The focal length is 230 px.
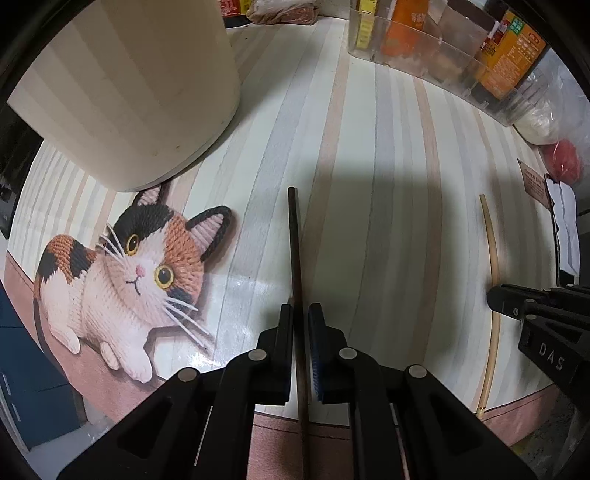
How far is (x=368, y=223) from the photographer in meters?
0.137

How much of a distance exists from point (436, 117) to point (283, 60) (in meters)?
0.161

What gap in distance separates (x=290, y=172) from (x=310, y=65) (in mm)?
133

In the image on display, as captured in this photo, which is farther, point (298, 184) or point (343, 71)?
point (343, 71)

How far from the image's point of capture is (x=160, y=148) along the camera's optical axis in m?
0.110

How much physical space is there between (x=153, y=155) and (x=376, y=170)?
14.9 cm

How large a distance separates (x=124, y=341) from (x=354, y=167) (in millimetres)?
210

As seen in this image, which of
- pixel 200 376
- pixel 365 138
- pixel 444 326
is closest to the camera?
pixel 200 376

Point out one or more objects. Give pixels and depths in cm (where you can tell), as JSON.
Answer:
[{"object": "striped tablecloth", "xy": [369, 148], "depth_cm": 14.8}, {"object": "dark brown chopstick", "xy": [295, 240], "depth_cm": 13.4}, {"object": "light chopstick", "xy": [492, 259]}, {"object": "cream cylindrical container", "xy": [140, 84]}]

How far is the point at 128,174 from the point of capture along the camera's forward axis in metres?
0.115

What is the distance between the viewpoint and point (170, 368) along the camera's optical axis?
119 millimetres

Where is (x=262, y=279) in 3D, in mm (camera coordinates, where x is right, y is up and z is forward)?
(-20, -17, 131)

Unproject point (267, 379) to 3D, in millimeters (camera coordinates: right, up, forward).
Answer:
(-10, -43, 66)

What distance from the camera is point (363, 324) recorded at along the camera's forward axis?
0.412 ft

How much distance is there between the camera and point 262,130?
15.0 cm

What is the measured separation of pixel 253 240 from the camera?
13.5 centimetres

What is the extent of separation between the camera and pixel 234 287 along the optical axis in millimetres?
130

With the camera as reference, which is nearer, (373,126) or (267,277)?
(267,277)
